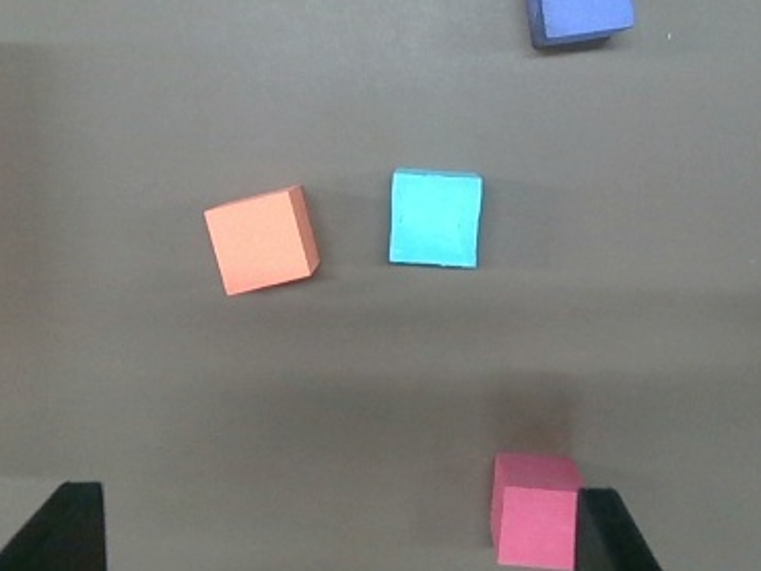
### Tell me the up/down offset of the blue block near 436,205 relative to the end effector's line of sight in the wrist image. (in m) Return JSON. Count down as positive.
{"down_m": -0.028}

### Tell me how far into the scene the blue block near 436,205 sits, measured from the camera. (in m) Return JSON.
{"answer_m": 0.537}

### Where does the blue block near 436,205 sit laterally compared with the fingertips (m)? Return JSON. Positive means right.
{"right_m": 0.038}

